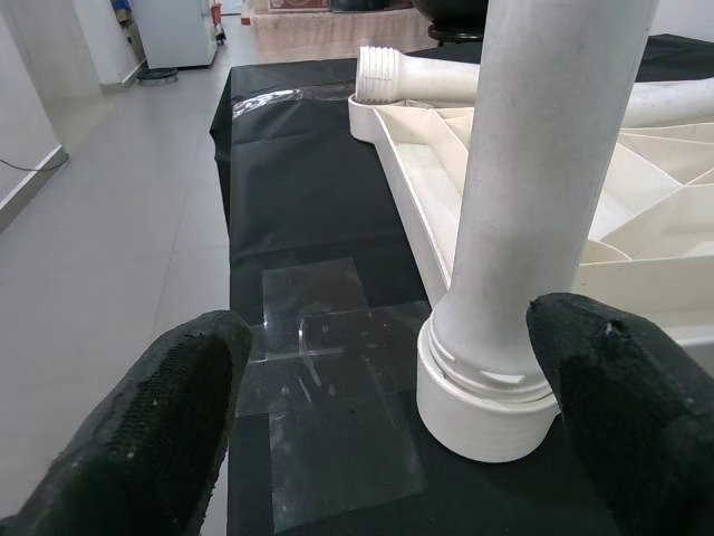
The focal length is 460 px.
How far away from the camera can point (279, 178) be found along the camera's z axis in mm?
377

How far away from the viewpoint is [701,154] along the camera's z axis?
1.077 feet

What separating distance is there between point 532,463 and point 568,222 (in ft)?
0.322

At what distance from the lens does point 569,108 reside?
100 mm

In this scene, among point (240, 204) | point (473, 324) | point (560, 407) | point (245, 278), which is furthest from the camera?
point (240, 204)

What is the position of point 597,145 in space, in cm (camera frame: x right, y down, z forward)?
(5.8, -3.0, 10.6)

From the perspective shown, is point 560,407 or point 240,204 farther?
point 240,204

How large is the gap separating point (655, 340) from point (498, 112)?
67 mm

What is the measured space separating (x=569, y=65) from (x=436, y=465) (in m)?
0.137

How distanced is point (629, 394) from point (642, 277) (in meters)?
0.155

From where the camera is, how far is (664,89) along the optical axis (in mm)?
383

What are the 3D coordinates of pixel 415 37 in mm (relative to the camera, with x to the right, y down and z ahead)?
(168, -665, 1277)

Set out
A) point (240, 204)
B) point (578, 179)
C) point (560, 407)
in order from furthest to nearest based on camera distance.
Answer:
point (240, 204), point (578, 179), point (560, 407)

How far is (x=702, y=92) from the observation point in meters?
0.379

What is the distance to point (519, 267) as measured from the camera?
125 mm

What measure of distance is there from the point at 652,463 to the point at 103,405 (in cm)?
7.8

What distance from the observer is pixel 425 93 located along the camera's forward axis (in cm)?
40.5

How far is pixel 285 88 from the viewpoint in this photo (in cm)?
57.7

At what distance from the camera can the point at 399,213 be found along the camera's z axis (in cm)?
31.6

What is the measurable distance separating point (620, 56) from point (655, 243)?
0.213m

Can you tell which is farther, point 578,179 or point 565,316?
point 578,179

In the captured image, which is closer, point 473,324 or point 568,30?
point 568,30

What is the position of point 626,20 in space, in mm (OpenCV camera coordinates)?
(55, -50, 89)
